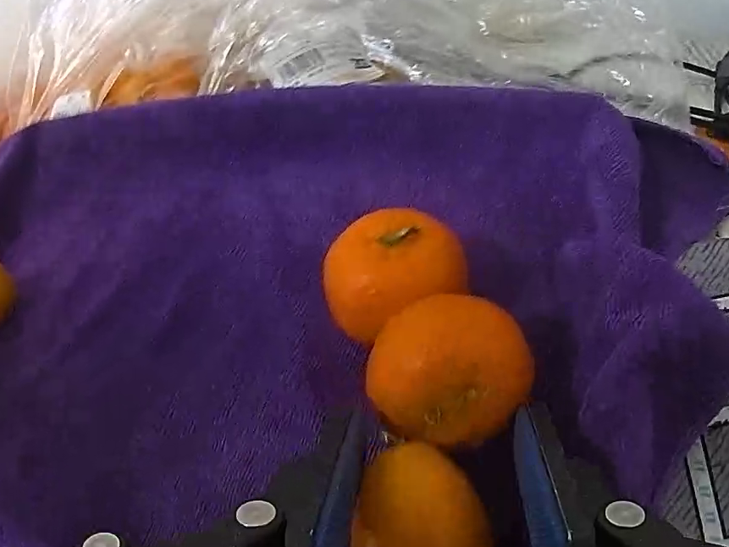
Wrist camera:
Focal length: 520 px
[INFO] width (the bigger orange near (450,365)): 38 millimetres
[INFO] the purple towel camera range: 165 millimetres
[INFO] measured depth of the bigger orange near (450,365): 116 millimetres
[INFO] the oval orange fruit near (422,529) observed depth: 97 millimetres
